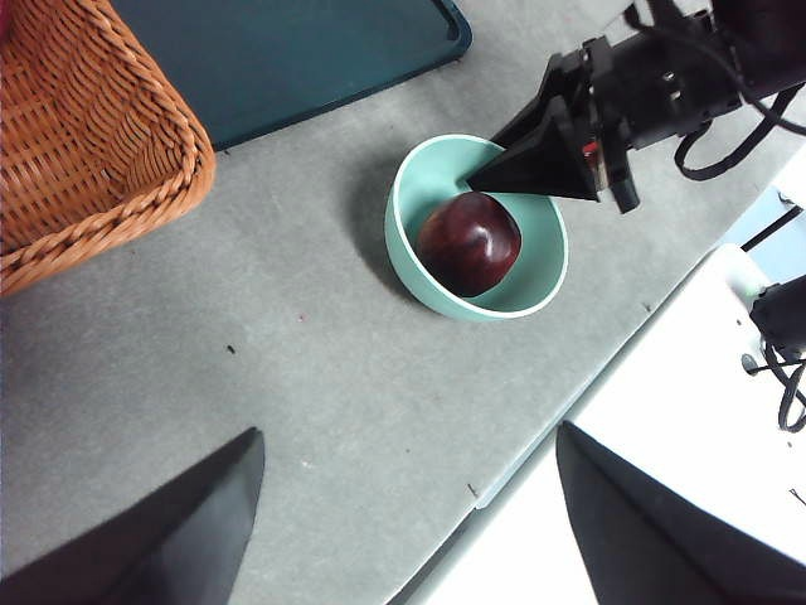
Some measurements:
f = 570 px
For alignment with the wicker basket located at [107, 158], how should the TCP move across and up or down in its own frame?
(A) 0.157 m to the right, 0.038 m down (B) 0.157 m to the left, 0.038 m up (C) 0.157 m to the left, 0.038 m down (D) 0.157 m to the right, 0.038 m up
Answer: (B)
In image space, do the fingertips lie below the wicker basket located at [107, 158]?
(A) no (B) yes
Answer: (B)
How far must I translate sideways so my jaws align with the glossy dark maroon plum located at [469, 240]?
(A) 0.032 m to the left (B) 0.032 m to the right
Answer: (B)
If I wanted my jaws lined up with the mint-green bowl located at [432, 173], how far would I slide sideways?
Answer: 0.012 m to the right
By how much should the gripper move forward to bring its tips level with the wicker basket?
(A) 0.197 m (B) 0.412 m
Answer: (A)
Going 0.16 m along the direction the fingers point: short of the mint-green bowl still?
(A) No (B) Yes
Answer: (B)
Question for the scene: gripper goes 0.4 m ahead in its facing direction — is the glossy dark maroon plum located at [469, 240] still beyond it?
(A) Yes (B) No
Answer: (B)
